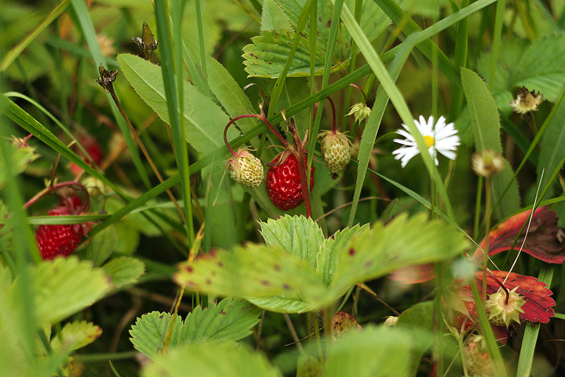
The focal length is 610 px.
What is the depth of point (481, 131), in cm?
16.4
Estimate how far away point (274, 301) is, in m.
0.133
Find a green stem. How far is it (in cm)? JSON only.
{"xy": [486, 232], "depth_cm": 13.5}
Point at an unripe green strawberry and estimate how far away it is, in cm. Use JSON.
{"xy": [335, 151], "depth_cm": 16.4}
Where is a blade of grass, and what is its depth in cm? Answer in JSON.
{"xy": [375, 124], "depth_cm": 15.2}
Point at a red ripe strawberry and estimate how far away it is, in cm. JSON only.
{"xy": [285, 183], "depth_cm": 16.2}
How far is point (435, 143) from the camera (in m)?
0.167
